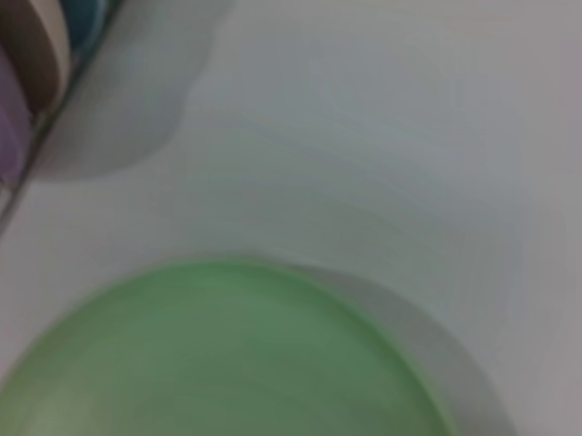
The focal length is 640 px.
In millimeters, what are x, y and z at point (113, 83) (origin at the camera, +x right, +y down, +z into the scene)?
(-93, -70, 342)

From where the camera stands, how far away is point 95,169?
324 mm

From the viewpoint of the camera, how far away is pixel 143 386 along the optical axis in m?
0.275

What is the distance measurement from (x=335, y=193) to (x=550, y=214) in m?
0.091

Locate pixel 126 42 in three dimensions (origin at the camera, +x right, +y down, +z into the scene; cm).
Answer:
(-8.8, -9.4, 35.1)

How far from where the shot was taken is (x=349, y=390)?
10.00 inches

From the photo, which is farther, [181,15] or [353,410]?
[181,15]

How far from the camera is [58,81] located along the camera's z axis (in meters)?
0.288

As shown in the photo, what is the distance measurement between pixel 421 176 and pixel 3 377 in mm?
204

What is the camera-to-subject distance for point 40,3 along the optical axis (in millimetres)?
256

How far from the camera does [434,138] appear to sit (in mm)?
285

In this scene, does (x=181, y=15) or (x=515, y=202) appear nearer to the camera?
(x=515, y=202)

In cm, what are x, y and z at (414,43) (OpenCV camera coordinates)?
(6.0, -8.4, 30.8)

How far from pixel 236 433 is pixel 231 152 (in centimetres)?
12.8

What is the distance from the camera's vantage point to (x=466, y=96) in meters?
0.290

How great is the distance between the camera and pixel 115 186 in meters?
0.317

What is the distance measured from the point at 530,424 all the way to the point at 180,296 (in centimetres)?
15.0

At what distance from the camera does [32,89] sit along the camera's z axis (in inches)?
11.72

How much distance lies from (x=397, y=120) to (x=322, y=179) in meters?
0.044

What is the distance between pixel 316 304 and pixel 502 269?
77 mm

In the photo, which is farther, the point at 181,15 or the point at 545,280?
the point at 181,15
